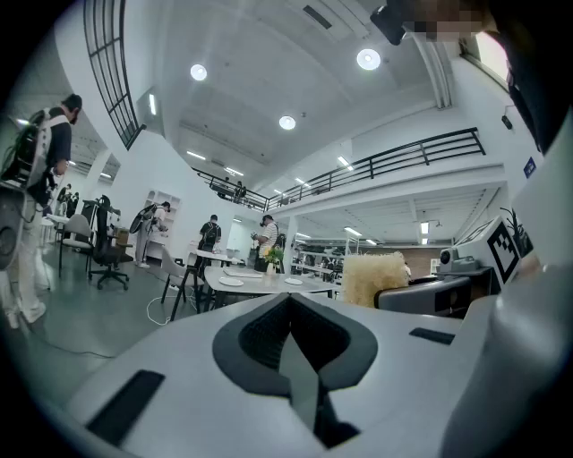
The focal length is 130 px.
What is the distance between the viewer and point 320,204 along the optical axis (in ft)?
13.36

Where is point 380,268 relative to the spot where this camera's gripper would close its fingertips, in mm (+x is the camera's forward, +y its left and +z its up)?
(18, -93, 9)

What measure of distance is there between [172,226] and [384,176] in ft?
17.46

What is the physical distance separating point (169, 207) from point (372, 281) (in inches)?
171.95

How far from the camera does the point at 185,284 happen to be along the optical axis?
4.034ft

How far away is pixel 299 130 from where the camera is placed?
4.67 metres

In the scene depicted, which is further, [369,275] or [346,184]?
[346,184]

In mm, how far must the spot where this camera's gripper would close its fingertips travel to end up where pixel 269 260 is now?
1331

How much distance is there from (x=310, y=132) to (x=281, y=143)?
148.8cm

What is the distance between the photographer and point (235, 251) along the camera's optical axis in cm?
643.9

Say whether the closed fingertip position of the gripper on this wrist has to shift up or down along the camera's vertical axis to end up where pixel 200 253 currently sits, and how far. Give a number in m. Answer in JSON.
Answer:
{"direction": "down", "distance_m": 0.339}

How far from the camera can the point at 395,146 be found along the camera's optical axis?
9.424 ft

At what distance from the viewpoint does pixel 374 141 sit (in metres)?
3.34

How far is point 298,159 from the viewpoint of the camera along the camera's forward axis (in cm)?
612.2

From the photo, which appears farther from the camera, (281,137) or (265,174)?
(265,174)

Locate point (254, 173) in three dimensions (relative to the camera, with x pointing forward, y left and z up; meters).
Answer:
(7.821, 2.045, 3.382)

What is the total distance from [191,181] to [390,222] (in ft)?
22.05

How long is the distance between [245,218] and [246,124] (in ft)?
14.23

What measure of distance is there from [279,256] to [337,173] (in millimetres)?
3758

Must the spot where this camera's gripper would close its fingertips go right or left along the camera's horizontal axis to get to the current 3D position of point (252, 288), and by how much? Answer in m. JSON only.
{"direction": "left", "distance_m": 0.222}

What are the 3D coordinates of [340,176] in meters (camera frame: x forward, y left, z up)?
(3.847, -1.607, 1.582)

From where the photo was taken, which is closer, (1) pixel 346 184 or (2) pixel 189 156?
(1) pixel 346 184

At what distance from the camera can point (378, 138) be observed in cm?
325.9

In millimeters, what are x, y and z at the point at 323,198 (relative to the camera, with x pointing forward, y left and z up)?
(3853, -1042, 885)

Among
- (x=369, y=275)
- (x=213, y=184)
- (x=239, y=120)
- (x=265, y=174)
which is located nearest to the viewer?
(x=369, y=275)

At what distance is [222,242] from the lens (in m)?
4.13

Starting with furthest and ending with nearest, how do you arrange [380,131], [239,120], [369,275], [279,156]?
[279,156] > [239,120] > [380,131] > [369,275]
